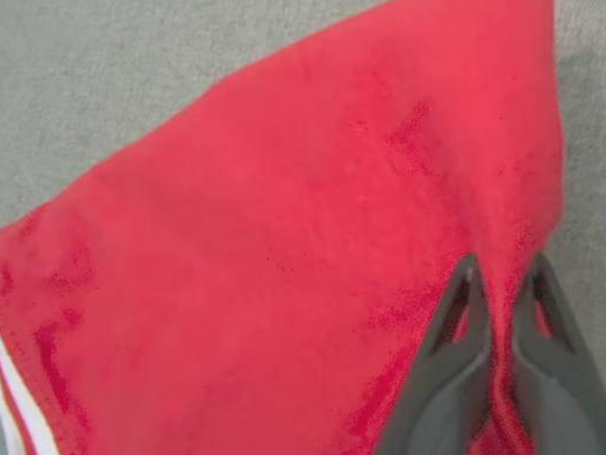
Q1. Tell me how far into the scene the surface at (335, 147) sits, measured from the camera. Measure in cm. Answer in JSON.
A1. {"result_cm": 17.0}

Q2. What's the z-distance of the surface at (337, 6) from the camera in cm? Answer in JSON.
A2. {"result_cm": 20.4}

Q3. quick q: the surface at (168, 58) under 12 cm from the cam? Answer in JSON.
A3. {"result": false}

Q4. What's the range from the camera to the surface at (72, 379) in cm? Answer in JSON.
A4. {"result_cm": 21.7}

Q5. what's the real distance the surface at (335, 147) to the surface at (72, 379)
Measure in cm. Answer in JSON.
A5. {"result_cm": 12.0}

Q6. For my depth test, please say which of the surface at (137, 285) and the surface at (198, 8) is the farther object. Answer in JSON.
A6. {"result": "surface at (198, 8)"}

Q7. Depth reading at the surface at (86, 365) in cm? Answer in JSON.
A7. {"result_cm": 21.8}

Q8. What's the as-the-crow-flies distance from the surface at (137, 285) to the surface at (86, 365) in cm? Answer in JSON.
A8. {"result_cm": 3.2}

